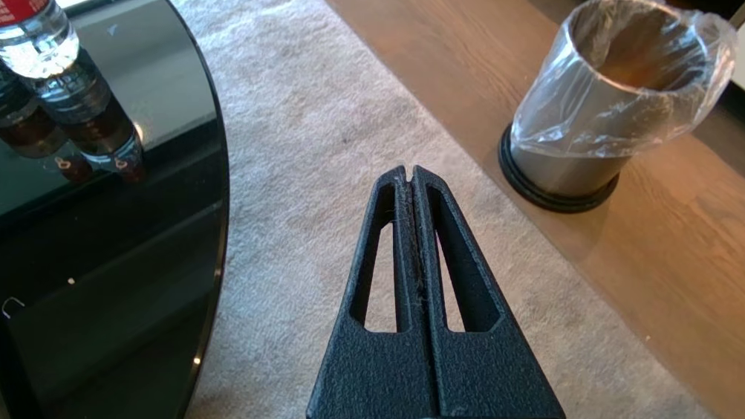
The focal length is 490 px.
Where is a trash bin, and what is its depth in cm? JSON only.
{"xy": [604, 94], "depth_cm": 63.6}
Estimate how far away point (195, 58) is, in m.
0.439
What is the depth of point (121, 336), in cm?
32.0
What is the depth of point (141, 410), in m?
0.299
